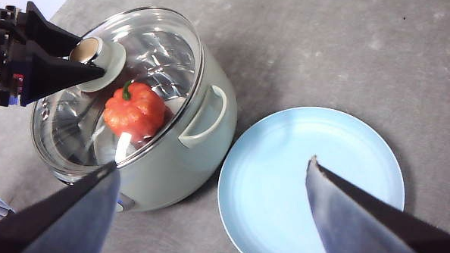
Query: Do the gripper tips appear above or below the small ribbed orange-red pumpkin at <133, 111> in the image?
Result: Below
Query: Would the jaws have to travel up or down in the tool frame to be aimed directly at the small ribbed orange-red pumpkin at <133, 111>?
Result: Down
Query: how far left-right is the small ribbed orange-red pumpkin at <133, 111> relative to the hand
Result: Left 10.0cm
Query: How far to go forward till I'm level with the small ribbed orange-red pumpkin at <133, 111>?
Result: About 28.1cm
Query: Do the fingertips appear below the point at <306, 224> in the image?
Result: No
